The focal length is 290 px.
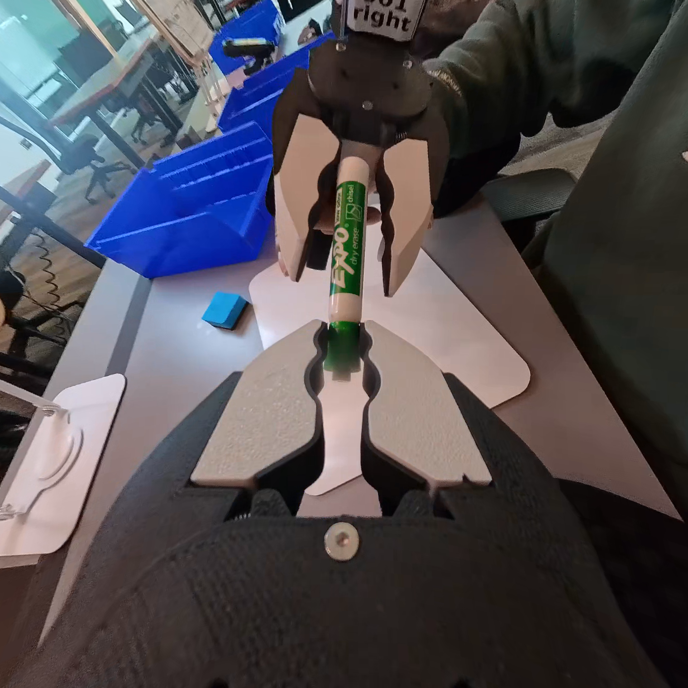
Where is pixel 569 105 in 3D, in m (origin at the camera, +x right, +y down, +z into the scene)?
(0.235, -0.247, 0.300)

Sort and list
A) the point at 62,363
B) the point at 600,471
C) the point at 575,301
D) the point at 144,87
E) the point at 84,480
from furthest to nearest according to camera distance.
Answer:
the point at 144,87
the point at 62,363
the point at 84,480
the point at 575,301
the point at 600,471

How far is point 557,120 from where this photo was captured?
1.084ft

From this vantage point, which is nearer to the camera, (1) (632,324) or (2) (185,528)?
(2) (185,528)

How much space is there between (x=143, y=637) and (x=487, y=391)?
0.845ft

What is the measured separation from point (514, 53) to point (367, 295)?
0.889 feet

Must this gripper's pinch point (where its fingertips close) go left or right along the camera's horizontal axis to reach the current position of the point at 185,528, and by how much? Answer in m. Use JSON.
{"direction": "left", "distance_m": 0.030}

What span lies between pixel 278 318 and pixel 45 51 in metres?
6.795

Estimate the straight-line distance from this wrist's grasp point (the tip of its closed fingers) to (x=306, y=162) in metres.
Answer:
0.092

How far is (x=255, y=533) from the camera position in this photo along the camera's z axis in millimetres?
51

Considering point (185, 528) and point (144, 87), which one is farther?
point (144, 87)

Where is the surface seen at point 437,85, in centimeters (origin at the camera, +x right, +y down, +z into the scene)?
(8.7, -24.0, 26.8)

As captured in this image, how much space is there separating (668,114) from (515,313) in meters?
0.156

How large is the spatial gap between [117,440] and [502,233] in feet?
1.779

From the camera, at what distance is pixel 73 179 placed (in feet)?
13.922

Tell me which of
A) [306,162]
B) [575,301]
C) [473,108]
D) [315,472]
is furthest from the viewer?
[473,108]

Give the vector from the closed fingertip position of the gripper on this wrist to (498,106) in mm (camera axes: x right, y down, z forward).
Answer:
(161, -237, 155)

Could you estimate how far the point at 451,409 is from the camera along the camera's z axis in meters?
0.082

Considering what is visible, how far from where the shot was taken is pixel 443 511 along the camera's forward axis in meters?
0.062

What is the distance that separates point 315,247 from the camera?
0.259 m

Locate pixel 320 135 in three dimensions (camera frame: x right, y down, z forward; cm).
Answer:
(-1.3, -11.5, 15.9)

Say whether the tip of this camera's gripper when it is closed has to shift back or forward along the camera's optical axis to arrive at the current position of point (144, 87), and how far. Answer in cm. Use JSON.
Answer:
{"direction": "forward", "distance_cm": 287.0}

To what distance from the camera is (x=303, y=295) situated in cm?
38.4

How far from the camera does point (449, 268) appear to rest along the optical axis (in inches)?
12.67

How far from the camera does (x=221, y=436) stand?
73 millimetres

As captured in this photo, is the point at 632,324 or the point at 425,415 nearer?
the point at 425,415

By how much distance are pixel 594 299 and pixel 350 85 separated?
24.3cm
